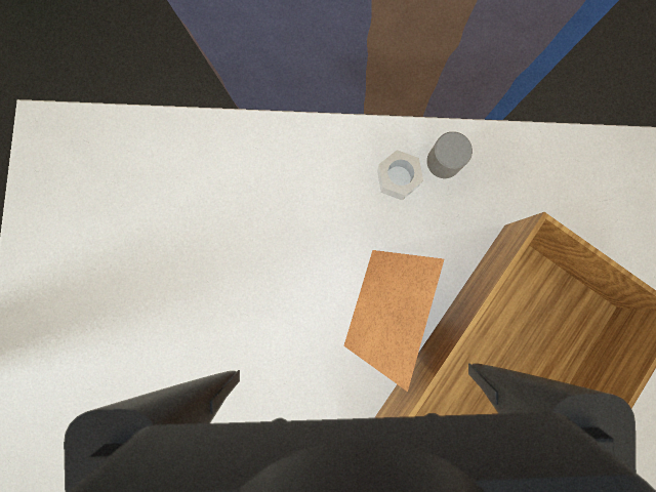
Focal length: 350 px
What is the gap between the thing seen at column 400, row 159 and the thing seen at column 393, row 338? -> 5.5 centimetres
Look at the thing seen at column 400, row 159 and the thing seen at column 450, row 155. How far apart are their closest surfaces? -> 1.2 centimetres
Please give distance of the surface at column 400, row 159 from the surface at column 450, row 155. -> 4.6 centimetres
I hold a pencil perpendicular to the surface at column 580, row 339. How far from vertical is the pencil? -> 0 deg
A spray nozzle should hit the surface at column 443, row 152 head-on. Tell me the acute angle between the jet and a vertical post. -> 1 deg
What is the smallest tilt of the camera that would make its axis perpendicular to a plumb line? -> 84 deg
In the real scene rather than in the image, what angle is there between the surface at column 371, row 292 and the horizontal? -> 63 deg
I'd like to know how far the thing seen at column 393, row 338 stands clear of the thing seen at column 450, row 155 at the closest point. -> 8.8 centimetres
